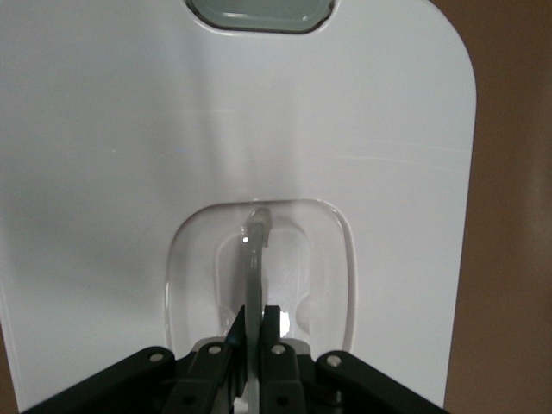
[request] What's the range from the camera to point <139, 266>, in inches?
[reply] The camera is 5.9 inches from point <139, 266>.
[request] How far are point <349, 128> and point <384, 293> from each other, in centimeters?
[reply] Looks like 8.9 centimeters.
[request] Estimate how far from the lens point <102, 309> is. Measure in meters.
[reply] The depth is 0.150 meters.
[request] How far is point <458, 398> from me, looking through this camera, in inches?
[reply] Looks like 17.4 inches.
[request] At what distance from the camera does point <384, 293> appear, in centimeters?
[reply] Close to 17.9 centimeters.
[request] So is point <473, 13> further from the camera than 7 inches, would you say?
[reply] Yes
